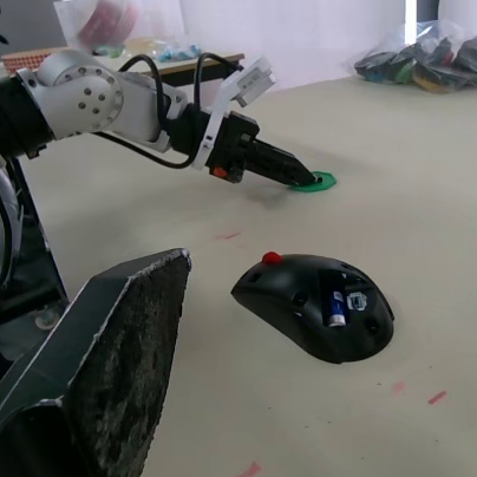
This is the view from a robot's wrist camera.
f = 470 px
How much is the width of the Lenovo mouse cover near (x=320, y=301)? approx. 0.058 m
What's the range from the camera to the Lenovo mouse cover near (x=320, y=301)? approx. 0.265 m
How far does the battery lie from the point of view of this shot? approx. 0.255 m
